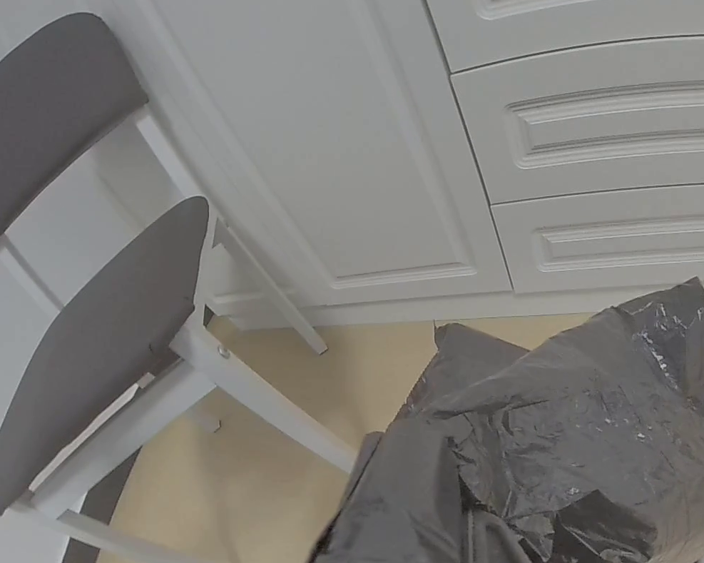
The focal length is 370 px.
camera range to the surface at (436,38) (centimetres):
35.7
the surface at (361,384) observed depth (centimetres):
72.4
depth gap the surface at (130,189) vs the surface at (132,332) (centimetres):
43.6
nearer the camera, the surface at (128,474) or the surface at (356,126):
surface at (356,126)
